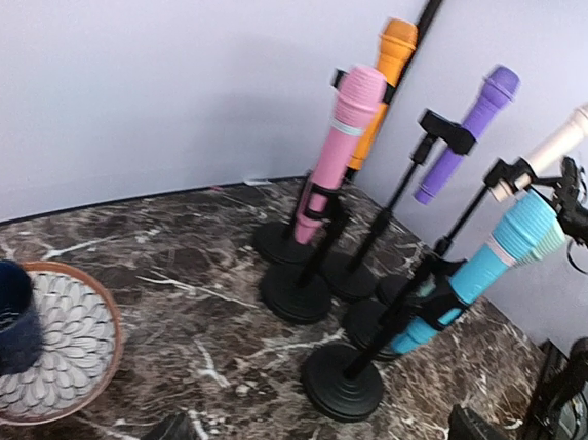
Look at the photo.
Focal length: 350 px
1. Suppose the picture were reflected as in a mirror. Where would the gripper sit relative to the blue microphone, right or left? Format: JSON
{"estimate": "right"}
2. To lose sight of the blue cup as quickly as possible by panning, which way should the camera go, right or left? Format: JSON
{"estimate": "right"}
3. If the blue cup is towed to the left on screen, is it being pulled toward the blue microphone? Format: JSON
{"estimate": "no"}
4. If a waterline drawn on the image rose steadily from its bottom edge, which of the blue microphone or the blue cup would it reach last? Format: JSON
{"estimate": "the blue microphone"}
